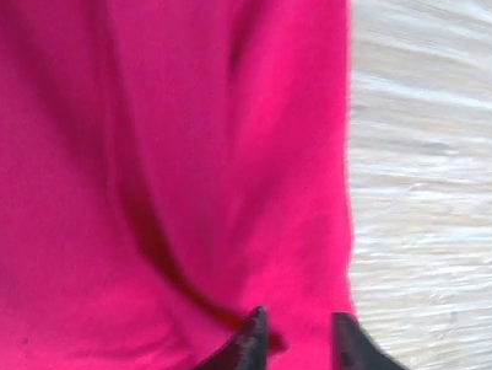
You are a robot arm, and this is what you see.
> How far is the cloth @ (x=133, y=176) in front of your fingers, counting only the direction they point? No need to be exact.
4 cm
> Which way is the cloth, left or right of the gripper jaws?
left
